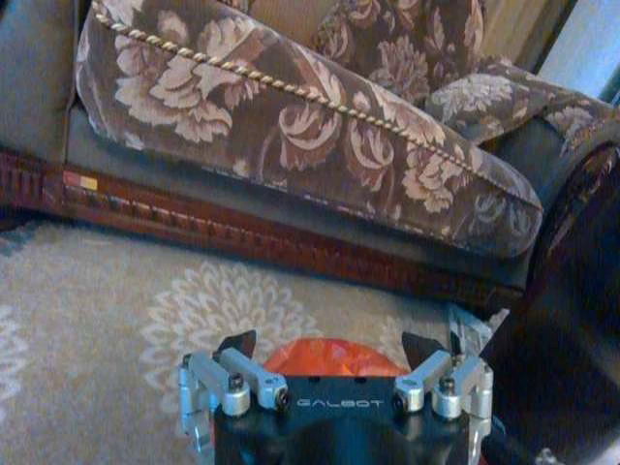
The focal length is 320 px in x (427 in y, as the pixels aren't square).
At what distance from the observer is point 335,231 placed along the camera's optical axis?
2.912 feet

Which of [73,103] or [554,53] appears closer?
[73,103]

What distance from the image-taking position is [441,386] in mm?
125

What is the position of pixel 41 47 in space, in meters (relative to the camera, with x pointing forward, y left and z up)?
(0.519, 0.455, 0.234)

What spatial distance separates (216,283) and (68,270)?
31.0cm

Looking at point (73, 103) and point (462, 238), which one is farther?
point (462, 238)

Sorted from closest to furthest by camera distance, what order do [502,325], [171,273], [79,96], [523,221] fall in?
[79,96], [502,325], [171,273], [523,221]

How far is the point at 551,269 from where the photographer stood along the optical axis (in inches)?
24.44

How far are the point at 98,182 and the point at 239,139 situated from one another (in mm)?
303

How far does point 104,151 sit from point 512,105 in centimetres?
128.7

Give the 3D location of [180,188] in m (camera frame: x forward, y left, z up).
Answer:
(0.703, 0.301, 0.080)

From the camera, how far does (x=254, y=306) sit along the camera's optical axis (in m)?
0.822

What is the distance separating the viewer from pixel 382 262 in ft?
3.232

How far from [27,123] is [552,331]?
1019mm

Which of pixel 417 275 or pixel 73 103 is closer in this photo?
pixel 73 103

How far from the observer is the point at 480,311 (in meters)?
1.341

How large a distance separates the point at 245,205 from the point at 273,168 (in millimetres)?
156

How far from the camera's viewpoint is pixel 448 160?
81.8cm

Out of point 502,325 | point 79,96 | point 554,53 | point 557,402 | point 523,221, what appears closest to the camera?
point 79,96

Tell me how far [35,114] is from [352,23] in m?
1.029

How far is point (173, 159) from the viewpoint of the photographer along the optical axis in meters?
0.594

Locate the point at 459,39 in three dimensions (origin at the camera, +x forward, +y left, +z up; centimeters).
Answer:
(142.4, -65.7, 67.0)

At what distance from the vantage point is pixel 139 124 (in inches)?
21.26
